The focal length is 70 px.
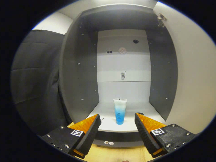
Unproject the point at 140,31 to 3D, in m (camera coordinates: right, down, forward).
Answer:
(0.237, -0.468, 0.416)

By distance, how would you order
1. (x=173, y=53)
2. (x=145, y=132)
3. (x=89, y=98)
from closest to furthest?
1. (x=145, y=132)
2. (x=173, y=53)
3. (x=89, y=98)

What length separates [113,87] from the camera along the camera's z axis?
1.714 feet

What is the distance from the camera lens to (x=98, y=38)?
1.639 ft

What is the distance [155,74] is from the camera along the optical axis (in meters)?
0.38

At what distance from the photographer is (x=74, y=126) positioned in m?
0.09

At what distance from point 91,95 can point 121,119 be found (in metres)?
0.25

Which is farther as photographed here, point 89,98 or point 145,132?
point 89,98

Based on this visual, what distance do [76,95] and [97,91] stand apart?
0.26 m

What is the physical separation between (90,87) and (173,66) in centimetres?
43.5

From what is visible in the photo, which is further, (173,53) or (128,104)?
(128,104)

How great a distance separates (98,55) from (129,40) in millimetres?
263

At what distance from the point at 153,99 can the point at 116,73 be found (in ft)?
1.05

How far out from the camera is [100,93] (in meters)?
0.55

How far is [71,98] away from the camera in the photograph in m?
0.26

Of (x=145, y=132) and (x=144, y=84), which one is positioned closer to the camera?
(x=145, y=132)

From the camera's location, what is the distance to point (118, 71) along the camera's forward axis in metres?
0.50

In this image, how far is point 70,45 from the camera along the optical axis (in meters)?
0.23

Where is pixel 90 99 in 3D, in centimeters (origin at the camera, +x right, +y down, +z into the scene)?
(-10.5, 12.1, 41.3)

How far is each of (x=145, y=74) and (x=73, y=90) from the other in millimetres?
446

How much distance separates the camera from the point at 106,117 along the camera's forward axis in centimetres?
33.6

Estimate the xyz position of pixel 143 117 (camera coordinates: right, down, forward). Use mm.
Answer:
(63, 78, 110)

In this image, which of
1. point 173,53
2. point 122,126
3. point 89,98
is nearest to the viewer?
point 173,53
